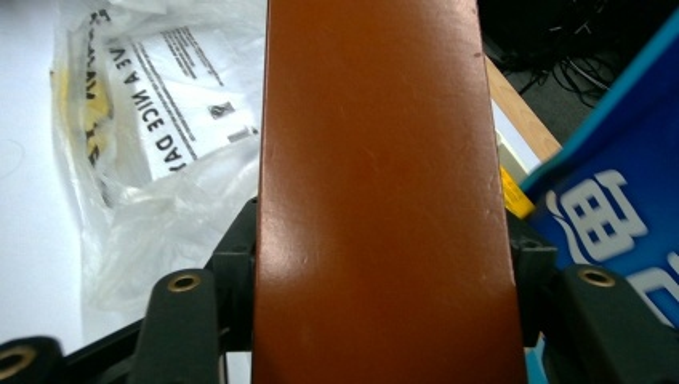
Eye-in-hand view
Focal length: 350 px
Question: Please determine how far apart point [369, 367] and point [362, 104] are. Report lengths in inches. A rough figure will do. Answer in JSON.
Answer: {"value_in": 2}

Question: depth of point [88, 196] relative to point [377, 298], how much more
Report lengths in inches. A rough figure will do. Answer in JSON.
Answer: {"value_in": 8}

Question: Which is nearer to us in this shot, point [194, 122] or point [442, 210]? Answer in JSON.
Answer: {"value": "point [442, 210]"}

Question: Along the viewing direction, how far away is point [271, 140] in inches? A rough figure will do. Answer in JSON.
Answer: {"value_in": 3}

Question: How far from point [377, 298] is point [88, 196] in inches? A rough figure will do. Answer in JSON.
Answer: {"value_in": 11}

Question: How far off is point [362, 104] from whoever took this picture in inches? A rough figure will do. Answer in JSON.
Answer: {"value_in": 3}

Question: What's the as-the-crow-flies distance from point [194, 122] to point [271, 140] in inches? A rough figure will do. Answer in JSON.
Answer: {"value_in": 11}

